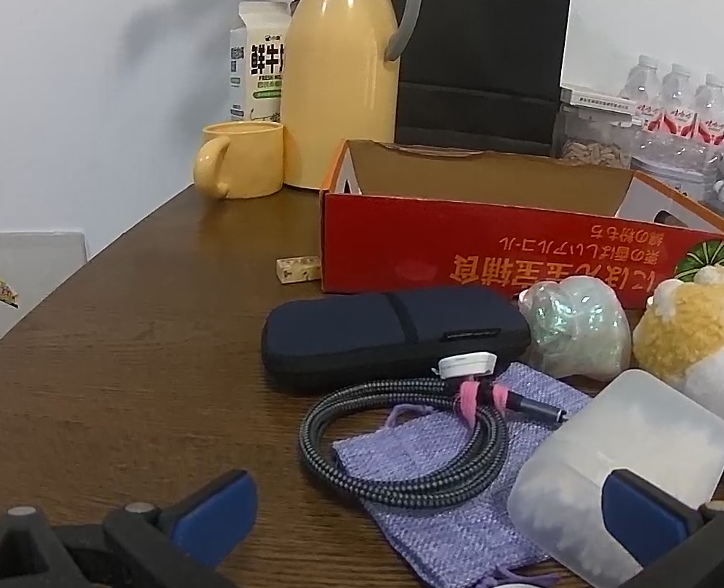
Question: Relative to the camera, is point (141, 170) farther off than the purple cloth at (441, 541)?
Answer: yes

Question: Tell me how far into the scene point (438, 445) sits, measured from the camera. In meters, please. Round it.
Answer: 0.22 meters

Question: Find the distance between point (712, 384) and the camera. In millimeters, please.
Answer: 214 millimeters

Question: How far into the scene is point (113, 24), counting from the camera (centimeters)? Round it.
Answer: 80 centimeters

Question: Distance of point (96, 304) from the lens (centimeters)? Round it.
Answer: 36 centimeters

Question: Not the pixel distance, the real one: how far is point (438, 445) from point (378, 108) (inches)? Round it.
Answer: 19 inches

